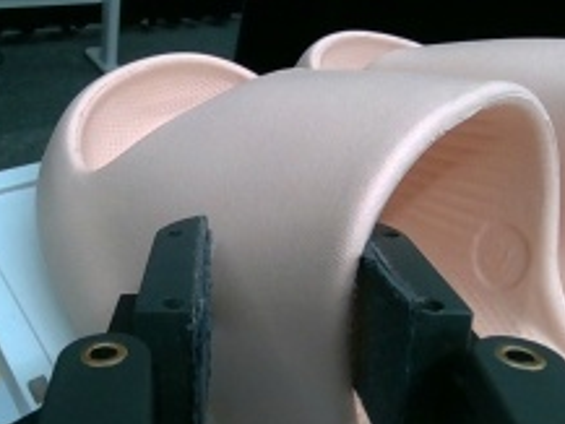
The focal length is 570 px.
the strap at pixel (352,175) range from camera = 9.3 cm
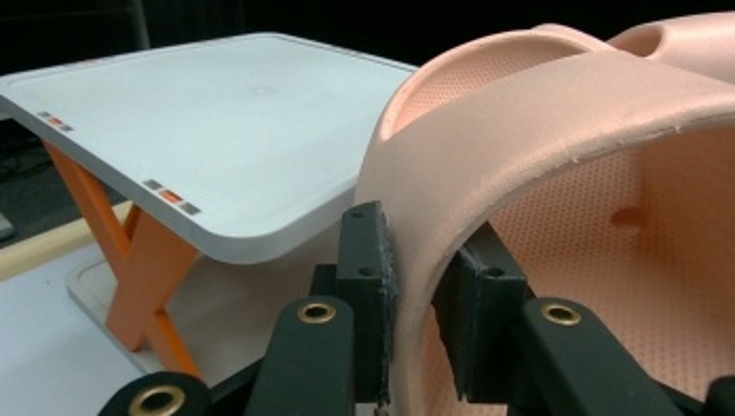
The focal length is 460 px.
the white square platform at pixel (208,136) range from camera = 23.9 cm
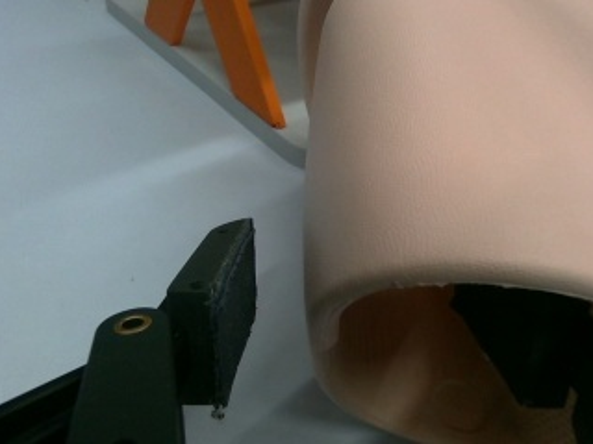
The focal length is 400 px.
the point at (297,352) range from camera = 13.4 cm
